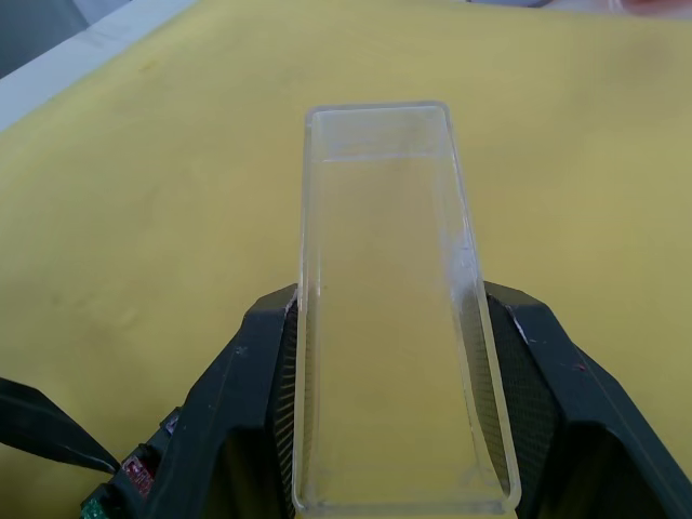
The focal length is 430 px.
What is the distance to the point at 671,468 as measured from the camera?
55 millimetres

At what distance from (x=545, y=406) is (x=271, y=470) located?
0.040m

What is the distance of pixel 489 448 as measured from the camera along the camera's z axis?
0.073 m

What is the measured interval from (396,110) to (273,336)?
7.1cm

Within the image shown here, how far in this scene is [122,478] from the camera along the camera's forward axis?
0.453 feet

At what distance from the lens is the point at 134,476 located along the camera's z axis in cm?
13.7

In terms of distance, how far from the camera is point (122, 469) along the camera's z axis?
140 mm

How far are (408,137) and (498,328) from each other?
62 millimetres

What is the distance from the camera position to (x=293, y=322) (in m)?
0.079

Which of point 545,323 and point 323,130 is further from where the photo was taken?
point 323,130

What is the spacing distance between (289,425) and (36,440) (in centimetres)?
13.0

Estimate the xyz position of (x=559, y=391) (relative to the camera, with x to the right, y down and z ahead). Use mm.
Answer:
(30, 19, 60)

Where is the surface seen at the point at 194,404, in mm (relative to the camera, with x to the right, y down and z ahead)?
(-22, 21, 61)

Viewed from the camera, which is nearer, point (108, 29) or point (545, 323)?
point (545, 323)

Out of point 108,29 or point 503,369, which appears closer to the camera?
point 503,369

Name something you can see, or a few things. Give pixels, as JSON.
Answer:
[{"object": "clear cover", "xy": [385, 313]}]

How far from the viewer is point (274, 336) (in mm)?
70

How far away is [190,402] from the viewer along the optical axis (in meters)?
0.061
